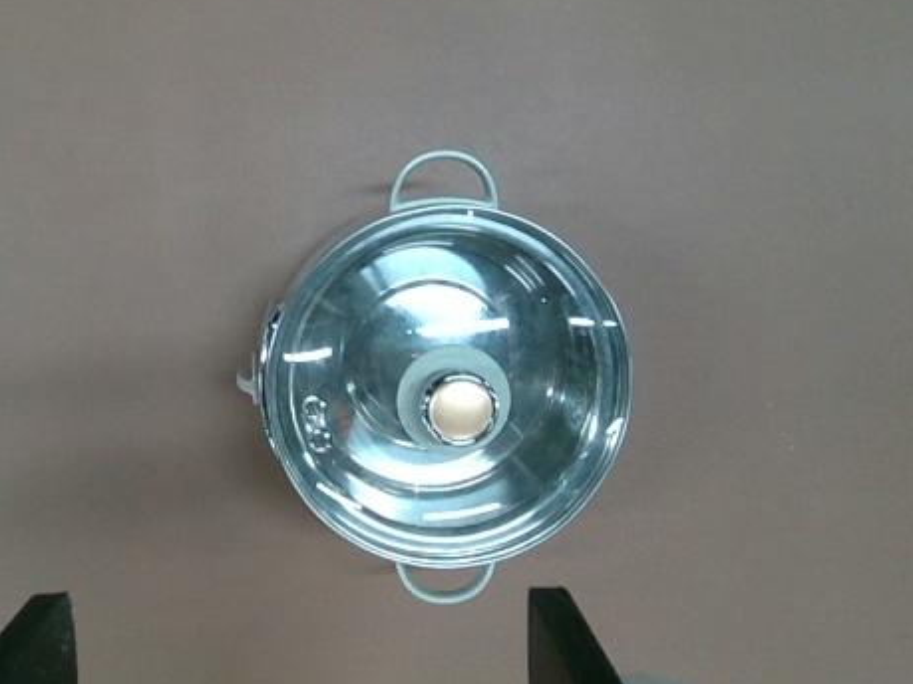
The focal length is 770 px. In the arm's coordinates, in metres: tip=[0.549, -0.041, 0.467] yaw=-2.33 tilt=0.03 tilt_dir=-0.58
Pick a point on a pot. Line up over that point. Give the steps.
Pot: at (438, 384)
Spot straight below the gripper: (336, 351)
Gap right in the image ~ 0.064 m
Gap up in the image ~ -0.007 m
Image right, in the arm's axes = (cos(yaw), sin(yaw)) = (cos(-2.33), sin(-2.33)) = (-0.688, -0.725)
Image up, in the arm's axes = (-sin(yaw), cos(yaw)) = (0.725, -0.688)
Move = gap right * image right + gap up * image up = 0.064 * (-0.688, -0.725) + (-0.007) * (0.725, -0.688) = (-0.049, -0.042) m
New position = tip + move = (0.549, -0.041) + (-0.049, -0.042) = (0.500, -0.083) m
Length of the move = sqrt((-0.049)**2 + (-0.042)**2) = 0.065 m
Lined up already (within 0.02 m)? 0.065 >= 0.02, so no
